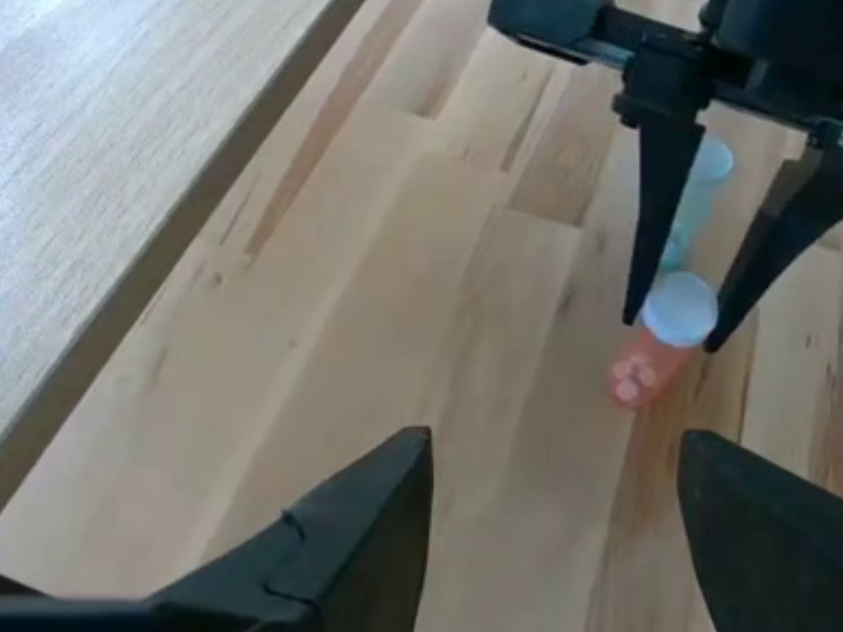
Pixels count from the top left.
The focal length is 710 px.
How far to the left or right of where the gripper is pointing is the pink bottle at (651,350)?
=> From here, 4.4 cm right.
How far ahead of the fingertips is the pink bottle at (651,350), measured along the gripper's pointing direction?
=> Approx. 15.1 cm.
